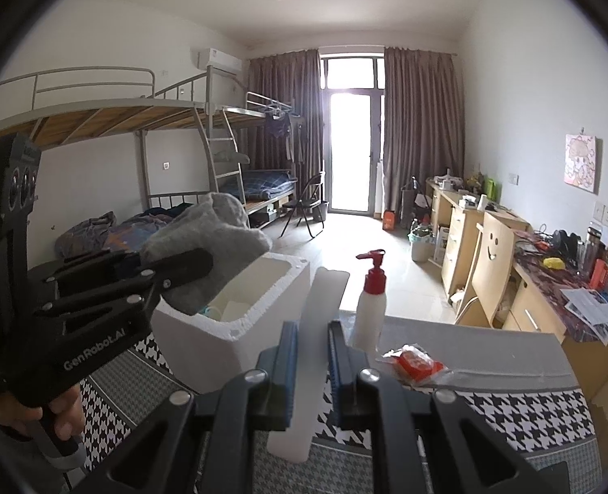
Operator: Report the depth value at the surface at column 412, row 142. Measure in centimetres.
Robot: 303 cm
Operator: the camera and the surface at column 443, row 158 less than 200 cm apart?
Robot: No
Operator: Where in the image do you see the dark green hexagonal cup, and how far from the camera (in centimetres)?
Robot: I can't find the dark green hexagonal cup in this picture.
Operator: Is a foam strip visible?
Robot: Yes
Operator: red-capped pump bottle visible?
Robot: Yes
